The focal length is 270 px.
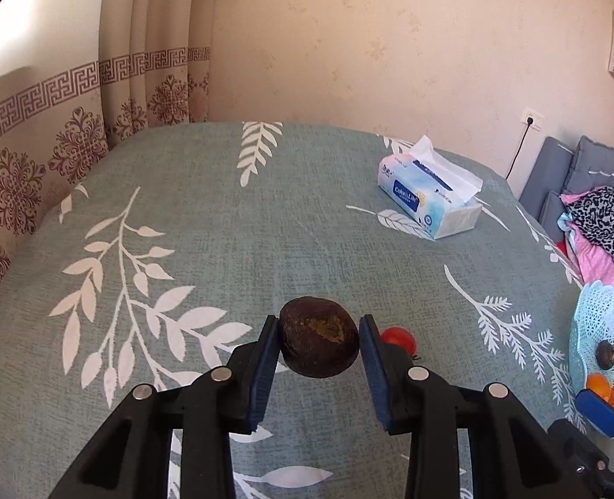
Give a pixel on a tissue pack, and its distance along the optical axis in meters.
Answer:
[430, 194], 0.288 meters

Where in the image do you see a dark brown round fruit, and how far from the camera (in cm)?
(318, 337), 11.1 cm

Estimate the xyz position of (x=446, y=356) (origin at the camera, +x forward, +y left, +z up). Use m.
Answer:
(0.191, -0.115, -0.089)

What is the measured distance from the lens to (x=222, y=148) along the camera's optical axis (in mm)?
372

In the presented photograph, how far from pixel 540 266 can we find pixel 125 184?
60.0cm

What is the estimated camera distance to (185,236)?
0.816 ft

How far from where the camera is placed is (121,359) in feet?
0.504

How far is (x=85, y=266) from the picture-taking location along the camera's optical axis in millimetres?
195

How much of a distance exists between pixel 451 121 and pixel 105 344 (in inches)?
52.24

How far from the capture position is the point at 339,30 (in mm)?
751

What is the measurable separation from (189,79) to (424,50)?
2.964 ft

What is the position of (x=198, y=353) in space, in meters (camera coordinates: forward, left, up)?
(0.172, 0.078, -0.074)

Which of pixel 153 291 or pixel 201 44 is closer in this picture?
pixel 153 291

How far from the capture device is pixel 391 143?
43.8cm

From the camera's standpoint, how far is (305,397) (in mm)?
162

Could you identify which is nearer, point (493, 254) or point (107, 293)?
point (107, 293)

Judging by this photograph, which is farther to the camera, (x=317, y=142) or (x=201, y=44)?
(x=201, y=44)

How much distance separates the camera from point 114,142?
1.307 feet

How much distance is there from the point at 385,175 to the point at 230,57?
0.861 metres

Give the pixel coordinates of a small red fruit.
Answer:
[398,338]
